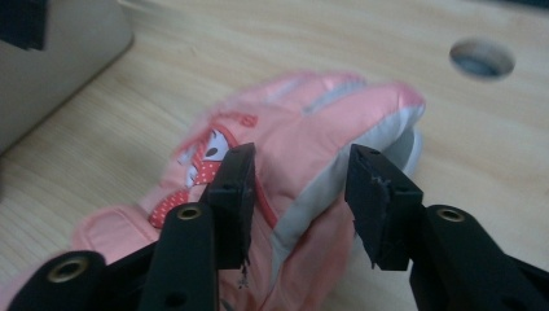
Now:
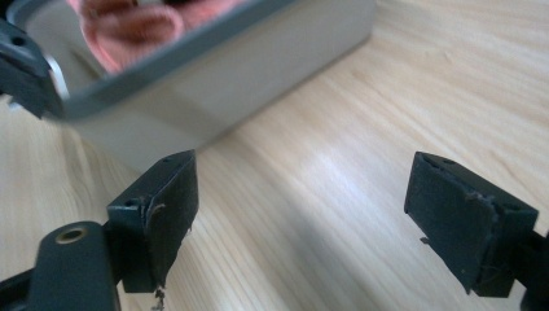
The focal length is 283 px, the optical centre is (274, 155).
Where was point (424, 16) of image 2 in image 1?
[178, 17]
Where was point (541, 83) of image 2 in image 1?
[253, 61]
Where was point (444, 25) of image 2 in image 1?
[193, 23]
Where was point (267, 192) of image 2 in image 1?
[34, 209]
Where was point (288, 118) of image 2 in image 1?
[55, 134]
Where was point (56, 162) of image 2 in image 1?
out of view
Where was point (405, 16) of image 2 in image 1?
[164, 19]
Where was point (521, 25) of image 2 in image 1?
[245, 17]
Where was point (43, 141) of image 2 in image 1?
out of view
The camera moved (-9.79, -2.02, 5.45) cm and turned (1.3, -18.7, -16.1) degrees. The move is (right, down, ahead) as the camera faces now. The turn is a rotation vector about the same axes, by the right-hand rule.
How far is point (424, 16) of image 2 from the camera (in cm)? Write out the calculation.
Same point in image 1: (178, 17)
Lens distortion: small
With the camera's turn undone = (178, 17) rotated by (-1.3, 18.7, 16.1) degrees = (312, 22)
Disparity in x = 312 - 424 = -112 px
Pixels from centre = 312 - 274 = 38 px
Depth = (focal length * move right - pixels from centre * move ahead) / disparity = (283 * (-9.79) - 38 * 5.45) / (-112) = (-2770.57 - 207.1) / (-112) = -2977.67 / (-112) = 26.6 cm
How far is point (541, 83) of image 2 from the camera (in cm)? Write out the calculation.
Same point in image 1: (253, 61)
Lens distortion: small
With the camera's turn undone = (253, 61) rotated by (-1.3, 18.7, 16.1) degrees = (373, 75)
Disparity in x = 373 - 541 = -168 px
Pixels from centre = 373 - 274 = 99 px
Depth = (focal length * move right - pixels from centre * move ahead) / disparity = (283 * (-9.79) - 99 * 5.45) / (-168) = (-2770.57 - 539.55) / (-168) = -3310.12 / (-168) = 19.7 cm
